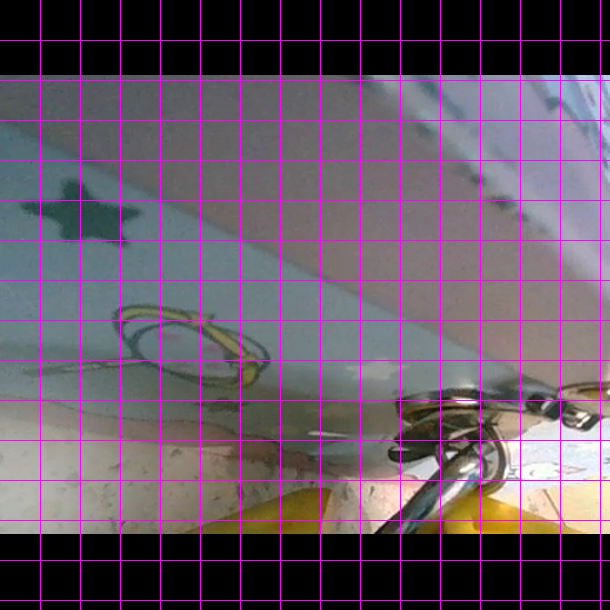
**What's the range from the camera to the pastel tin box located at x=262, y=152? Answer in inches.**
1.3 inches

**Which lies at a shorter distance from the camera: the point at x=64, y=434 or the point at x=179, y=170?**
the point at x=179, y=170

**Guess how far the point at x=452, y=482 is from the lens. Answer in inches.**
2.9 inches

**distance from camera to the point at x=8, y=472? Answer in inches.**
3.2 inches

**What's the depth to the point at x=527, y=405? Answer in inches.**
2.7 inches

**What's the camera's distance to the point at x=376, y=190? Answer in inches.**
1.4 inches

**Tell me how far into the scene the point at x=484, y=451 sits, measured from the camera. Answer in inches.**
3.0 inches

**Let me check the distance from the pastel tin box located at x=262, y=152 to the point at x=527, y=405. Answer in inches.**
1.9 inches

